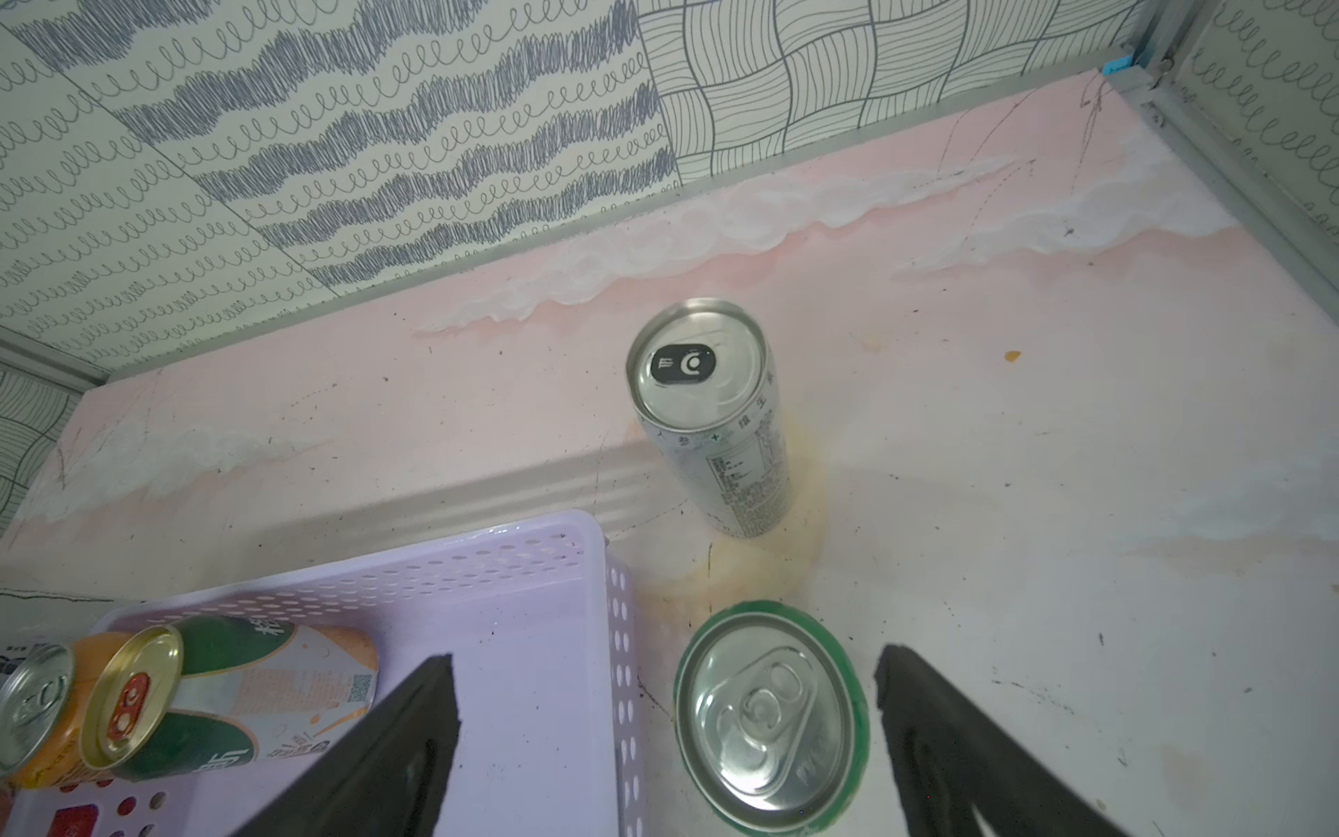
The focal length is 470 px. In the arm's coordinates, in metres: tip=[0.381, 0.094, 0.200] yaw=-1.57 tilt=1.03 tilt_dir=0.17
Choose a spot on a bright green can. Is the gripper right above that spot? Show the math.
Bright green can: at (772, 713)
Going straight down, the gripper lands at: (724, 692)
Gap right in the picture ≈ 0.015 m
Gap up in the picture ≈ -0.005 m
Picture right, in the arm's axes = (cos(yaw), sin(yaw)) = (cos(-1.57), sin(-1.57)) = (0.001, -1.000)
Picture up, in the arm's axes = (-sin(yaw), cos(yaw)) = (1.000, 0.001)
Move = gap right × picture right + gap up × picture up = 0.015 × (0.001, -1.000) + (-0.005) × (1.000, 0.001) = (-0.005, -0.015) m
Goal = tip + move = (0.381, 0.094) + (-0.005, -0.015) = (0.376, 0.079) m
Length of the move = √((-0.005)² + (-0.015)²) = 0.016 m
Lined up (within 0.02 m)? 0.016 < 0.02, so yes
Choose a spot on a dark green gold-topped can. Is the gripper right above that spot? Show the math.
Dark green gold-topped can: at (188, 695)
Going straight down, the gripper lands at: (724, 692)
Gap right in the picture ≈ -0.245 m
Gap up in the picture ≈ -0.001 m
Picture right, in the arm's axes = (cos(yaw), sin(yaw)) = (cos(-1.57), sin(-1.57)) = (0.001, -1.000)
Picture up, in the arm's axes = (-sin(yaw), cos(yaw)) = (1.000, 0.001)
Move = gap right × picture right + gap up × picture up = -0.245 × (0.001, -1.000) + (-0.001) × (1.000, 0.001) = (-0.001, 0.245) m
Goal = tip + move = (0.381, 0.094) + (-0.001, 0.245) = (0.380, 0.339) m
Length of the move = √((-0.001)² + 0.245²) = 0.245 m
Lined up (within 0.02 m)? 0.245 ≥ 0.02, so no
